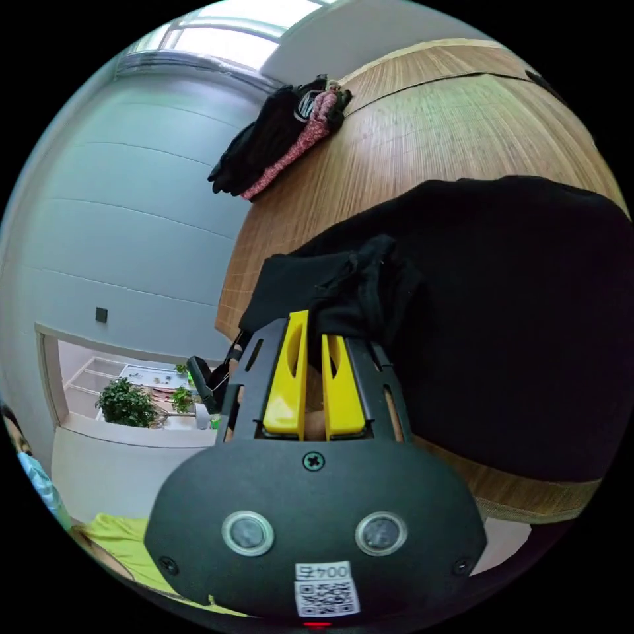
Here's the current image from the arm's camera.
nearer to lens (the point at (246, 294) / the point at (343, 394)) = the point at (343, 394)
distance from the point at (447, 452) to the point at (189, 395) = 324.0 centimeters
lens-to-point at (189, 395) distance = 232.8 centimeters
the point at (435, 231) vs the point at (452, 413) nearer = the point at (452, 413)
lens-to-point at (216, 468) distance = 4.0 centimeters
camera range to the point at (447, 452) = 10.9 centimeters
